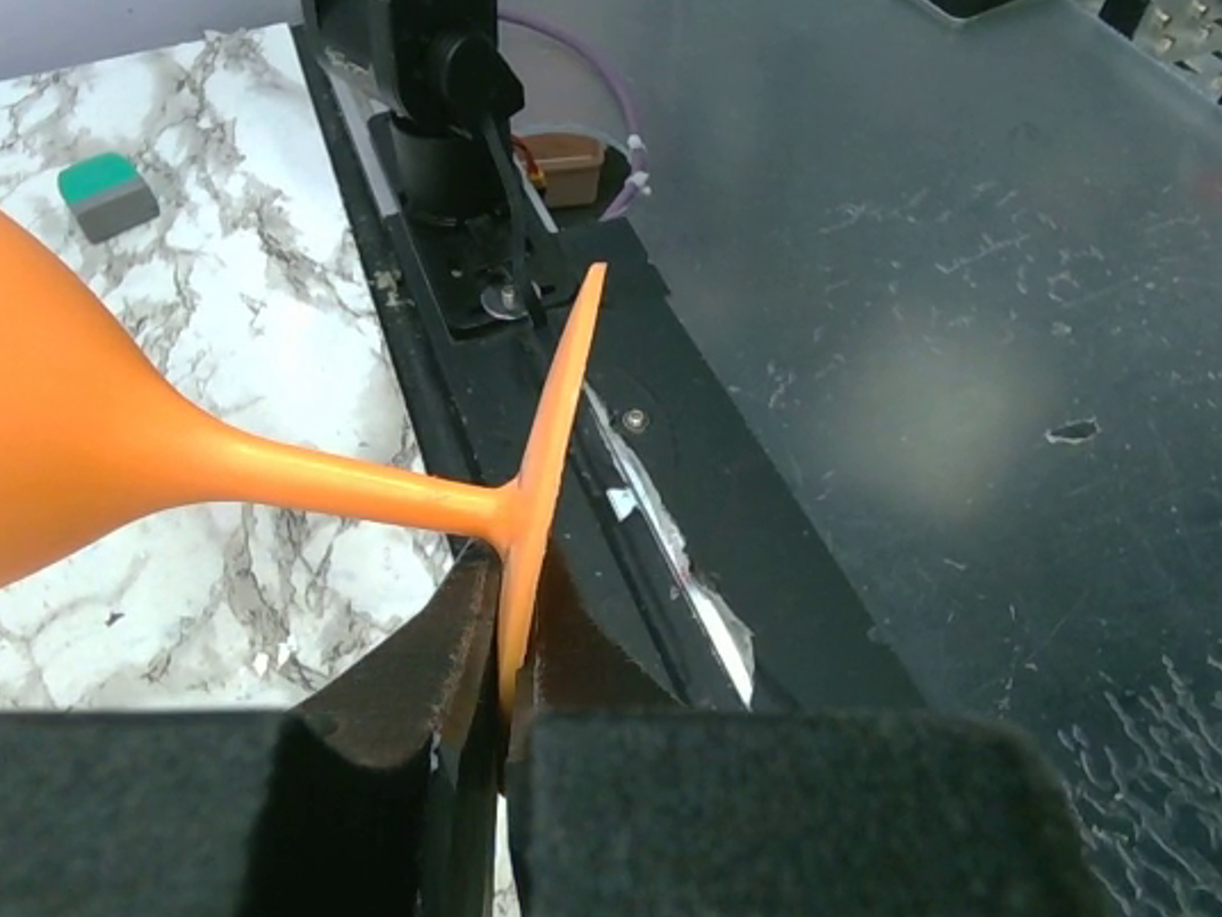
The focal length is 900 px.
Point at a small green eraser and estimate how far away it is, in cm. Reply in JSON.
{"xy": [108, 197], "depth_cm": 50.0}
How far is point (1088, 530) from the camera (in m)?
0.374
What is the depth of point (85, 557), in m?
0.384
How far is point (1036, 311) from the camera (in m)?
0.451
